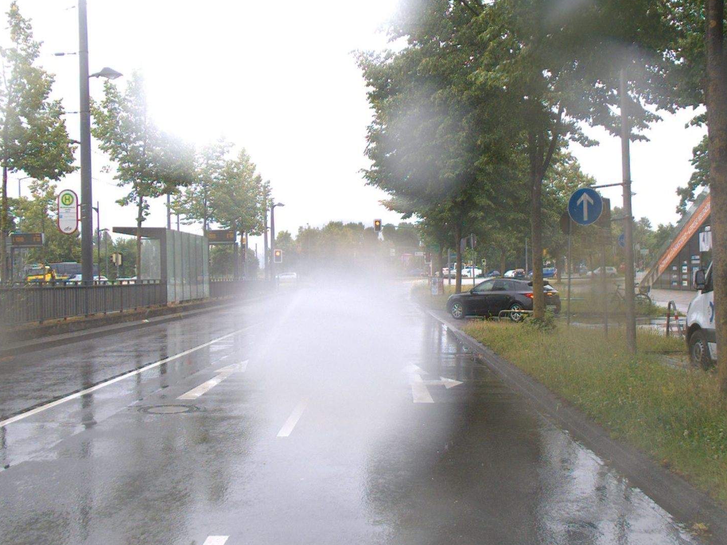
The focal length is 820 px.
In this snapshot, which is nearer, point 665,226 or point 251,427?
point 251,427

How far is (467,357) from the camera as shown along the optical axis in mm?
16470

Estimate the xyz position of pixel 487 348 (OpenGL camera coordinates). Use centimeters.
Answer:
(257, -150, -1669)

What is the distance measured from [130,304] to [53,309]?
578cm

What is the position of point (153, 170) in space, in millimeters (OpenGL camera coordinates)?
(-7000, 3249, -27573)

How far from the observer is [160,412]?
9.55m

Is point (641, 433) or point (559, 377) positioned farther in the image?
point (559, 377)

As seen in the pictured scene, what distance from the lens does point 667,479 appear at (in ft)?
19.9

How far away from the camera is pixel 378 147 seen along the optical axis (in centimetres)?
3619

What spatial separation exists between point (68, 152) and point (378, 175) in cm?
1983

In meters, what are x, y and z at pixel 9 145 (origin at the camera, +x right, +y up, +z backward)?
(-7.98, 2.73, -18.73)

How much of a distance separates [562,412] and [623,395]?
2.30 feet

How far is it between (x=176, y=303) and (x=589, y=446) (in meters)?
24.5

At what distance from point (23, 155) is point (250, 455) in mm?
14065

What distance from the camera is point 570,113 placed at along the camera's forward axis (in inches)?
596

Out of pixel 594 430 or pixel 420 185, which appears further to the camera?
pixel 420 185

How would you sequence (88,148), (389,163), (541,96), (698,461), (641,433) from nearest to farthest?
(698,461) < (641,433) < (541,96) < (88,148) < (389,163)

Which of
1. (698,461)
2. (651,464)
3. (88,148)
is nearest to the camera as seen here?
(698,461)

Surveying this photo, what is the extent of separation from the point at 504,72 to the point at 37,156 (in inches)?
502

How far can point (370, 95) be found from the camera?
18672mm

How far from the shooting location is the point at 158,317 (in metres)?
27.6

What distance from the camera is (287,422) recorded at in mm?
8927

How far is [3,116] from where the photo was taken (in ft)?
59.1
